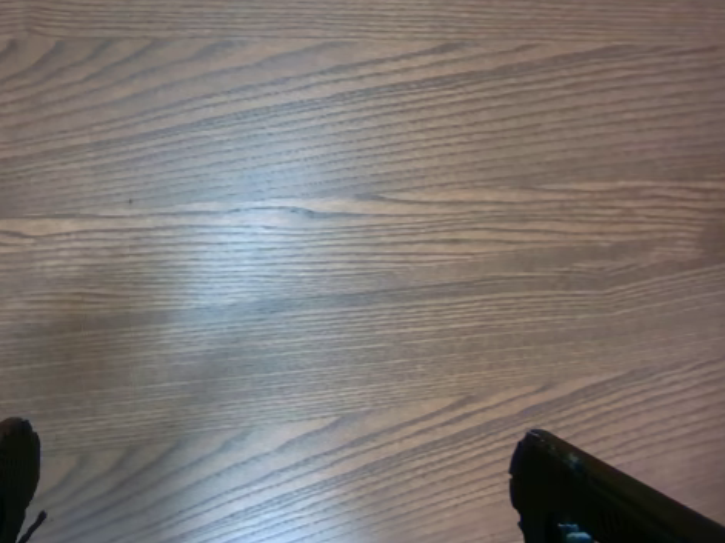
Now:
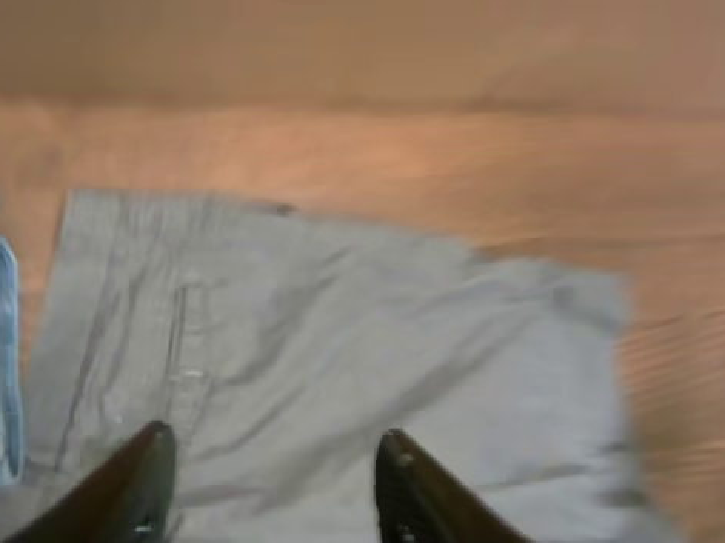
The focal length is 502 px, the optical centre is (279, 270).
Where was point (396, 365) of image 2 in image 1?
[362, 46]
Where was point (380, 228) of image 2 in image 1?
out of view
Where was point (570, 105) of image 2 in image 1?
out of view
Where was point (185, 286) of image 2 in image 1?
out of view
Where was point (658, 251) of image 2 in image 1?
out of view
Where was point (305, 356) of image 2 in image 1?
[260, 21]
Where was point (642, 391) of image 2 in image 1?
[645, 120]
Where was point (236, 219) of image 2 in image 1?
out of view
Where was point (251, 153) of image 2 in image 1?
out of view
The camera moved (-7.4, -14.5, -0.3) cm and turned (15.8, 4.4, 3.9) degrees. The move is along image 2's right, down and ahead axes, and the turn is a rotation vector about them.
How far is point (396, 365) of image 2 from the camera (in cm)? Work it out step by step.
Same point in image 1: (362, 46)
Lens distortion: small
Without the rotation = (362, 46) rotated by (-15.8, -4.4, -3.9) degrees = (308, 195)
Disparity in y = 195 - 365 = -170 px
Pixels from centre = 195 - 270 = -75 px
Depth = (focal length × move down - pixels from centre × move ahead) / disparity = (502 × (-14.5) - (-75) × (-0.3)) / (-170) = (-7279 - 22.5) / (-170) = -7301.5 / (-170) = 43.0 cm
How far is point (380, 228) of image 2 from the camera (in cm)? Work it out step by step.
Same point in image 1: out of view, so can't triangulate
Estimated depth ≈ 46.4 cm
